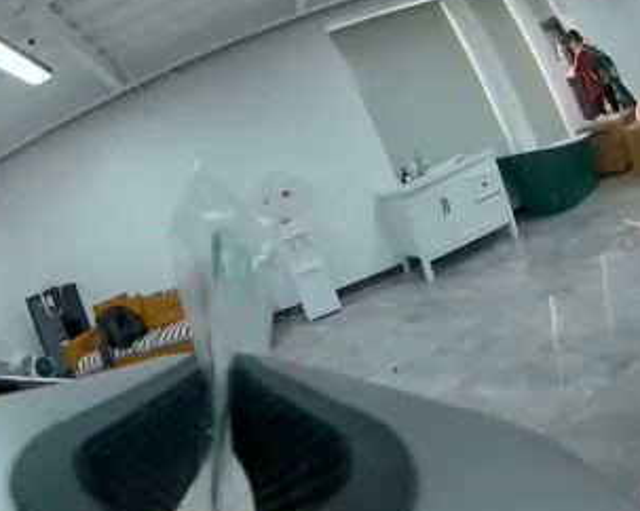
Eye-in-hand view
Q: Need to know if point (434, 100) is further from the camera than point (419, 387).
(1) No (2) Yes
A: (2) Yes
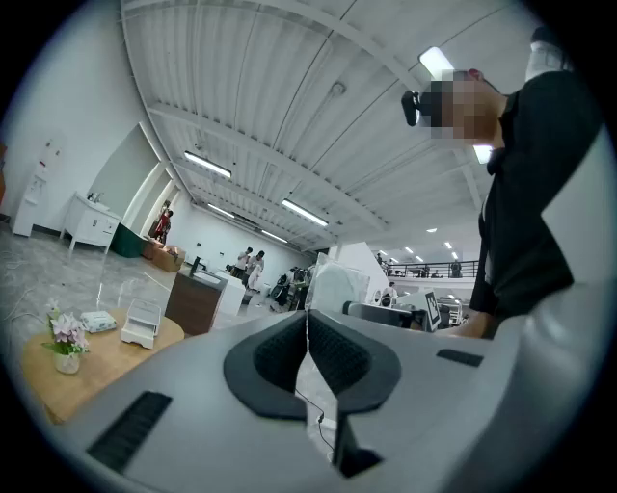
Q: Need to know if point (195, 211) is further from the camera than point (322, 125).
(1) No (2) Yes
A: (2) Yes
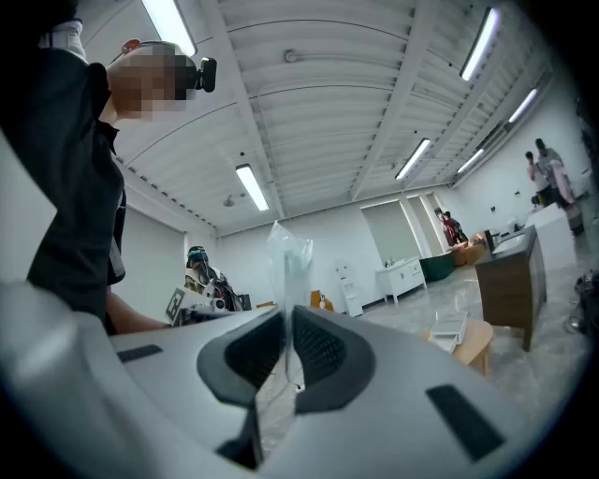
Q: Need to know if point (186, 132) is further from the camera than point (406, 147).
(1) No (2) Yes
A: (1) No
